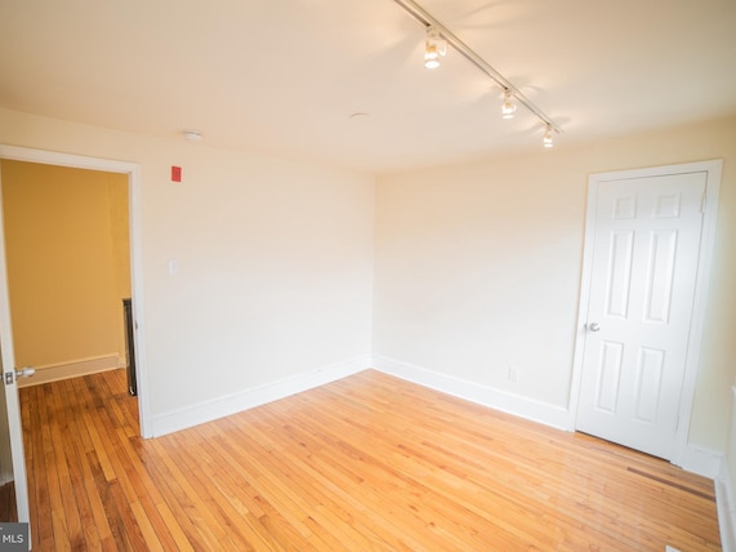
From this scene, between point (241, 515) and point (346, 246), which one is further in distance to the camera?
point (346, 246)

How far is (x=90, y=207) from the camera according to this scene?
13.0ft

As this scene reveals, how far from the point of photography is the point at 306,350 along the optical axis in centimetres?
390

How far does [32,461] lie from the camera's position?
243 cm

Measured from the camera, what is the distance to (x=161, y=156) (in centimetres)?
273

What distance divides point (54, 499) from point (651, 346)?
4170 millimetres

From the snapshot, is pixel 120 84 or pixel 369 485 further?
pixel 369 485

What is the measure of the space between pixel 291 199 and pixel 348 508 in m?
2.70

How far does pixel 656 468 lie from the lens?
2.66 metres

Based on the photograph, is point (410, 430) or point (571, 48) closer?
point (571, 48)

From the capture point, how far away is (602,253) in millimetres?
2929

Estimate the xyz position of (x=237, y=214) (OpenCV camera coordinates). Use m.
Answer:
(-1.20, -0.56, 3.19)

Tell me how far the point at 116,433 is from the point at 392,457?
7.45 ft

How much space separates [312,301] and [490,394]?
2059mm

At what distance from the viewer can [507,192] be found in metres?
3.38

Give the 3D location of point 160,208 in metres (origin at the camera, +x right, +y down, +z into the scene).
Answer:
(-1.65, -0.54, 2.75)

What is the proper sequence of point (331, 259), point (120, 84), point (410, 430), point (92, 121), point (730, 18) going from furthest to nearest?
point (331, 259) → point (410, 430) → point (92, 121) → point (120, 84) → point (730, 18)

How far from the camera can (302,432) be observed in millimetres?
3008

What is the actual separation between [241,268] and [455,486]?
2458 mm

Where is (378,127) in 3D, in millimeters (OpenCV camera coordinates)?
(64, -1030, 2463)

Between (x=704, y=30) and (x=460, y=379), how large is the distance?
10.3 ft

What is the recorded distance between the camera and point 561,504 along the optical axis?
2.26 meters

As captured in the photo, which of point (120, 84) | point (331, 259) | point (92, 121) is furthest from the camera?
point (331, 259)
